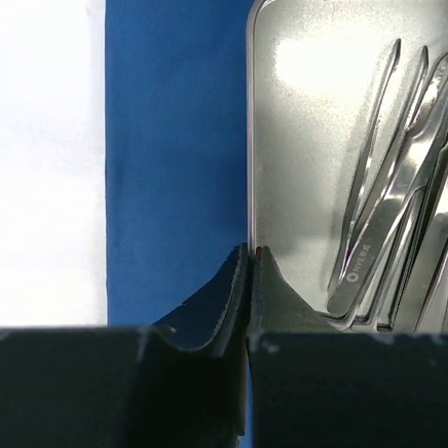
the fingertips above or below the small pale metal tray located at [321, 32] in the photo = Below.
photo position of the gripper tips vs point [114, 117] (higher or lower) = Lower.
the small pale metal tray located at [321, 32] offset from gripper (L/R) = 2 centimetres to the right.
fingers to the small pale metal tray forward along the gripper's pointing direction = 5 centimetres.
